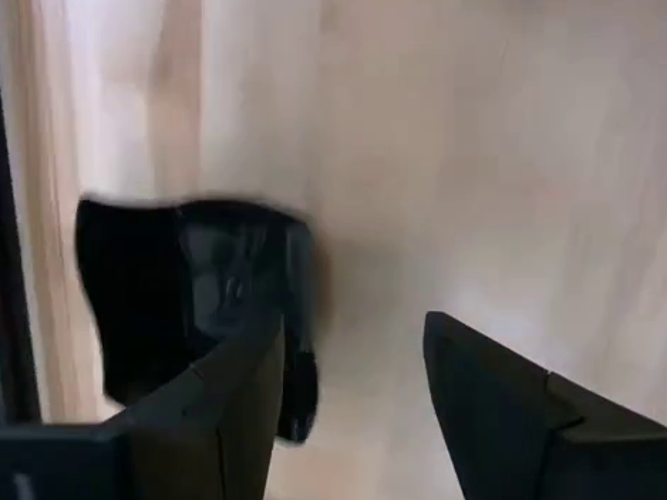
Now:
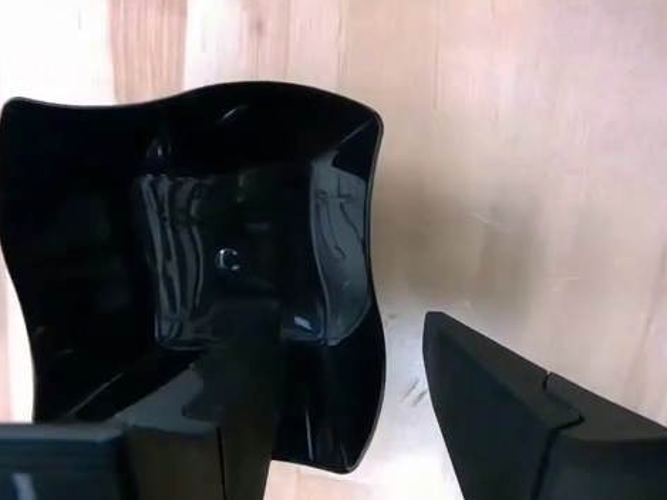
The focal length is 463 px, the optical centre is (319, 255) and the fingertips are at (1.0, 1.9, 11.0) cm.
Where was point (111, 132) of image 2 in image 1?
[150, 223]
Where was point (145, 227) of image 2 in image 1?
[182, 268]
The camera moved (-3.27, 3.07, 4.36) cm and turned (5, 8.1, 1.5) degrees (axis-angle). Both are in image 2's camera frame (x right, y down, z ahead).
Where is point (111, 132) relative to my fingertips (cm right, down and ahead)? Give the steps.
In image 1: (150, 223)
Lens distortion: small
Corrected for the turn = (150, 223) rotated by (-5, -8.1, -1.5) degrees = (71, 268)
Shift in y = 268 - 132 = 136 px
Pixels from centre = 268 - 255 = 13 px
Depth = (focal length · move down - pixels from centre · move ahead) / shift = (463 · 3.07 - 13 · 4.36) / 136 = (1421.41 - 56.68) / 136 = 1364.73 / 136 = 10.0 cm
Right of the camera = (x - centre x) · depth / focal length = (111 - 319) · 10.0 / 463 = -4.5 cm
Down from the camera = (y - centre y) · depth / focal length = (132 - 255) · 10.0 / 463 = -2.7 cm
From the fingertips = (right, down, depth) - fingertips = (-4.5, -2.7, 10.0) - (1.0, 1.9, 11.0) = (-5.5, -4.6, -1.0) cm
Between the fingers? no
